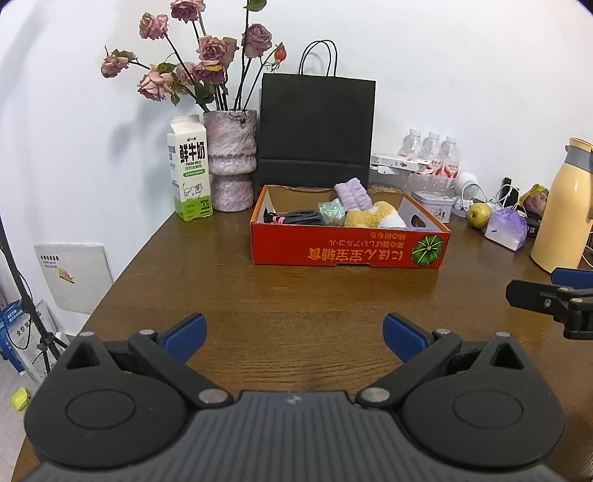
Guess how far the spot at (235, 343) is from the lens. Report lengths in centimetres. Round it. The camera is 29 centimetres from the spot at (235, 343).
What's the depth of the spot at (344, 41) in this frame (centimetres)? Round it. The camera is 57 centimetres from the spot at (344, 41).
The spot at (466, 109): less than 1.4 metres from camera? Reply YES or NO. YES.
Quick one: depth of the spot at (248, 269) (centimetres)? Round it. Its depth is about 43 centimetres.
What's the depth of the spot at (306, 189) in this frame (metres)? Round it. It's roughly 0.61 metres from the lens.
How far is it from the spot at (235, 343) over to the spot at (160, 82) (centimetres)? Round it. Just about 46 centimetres.
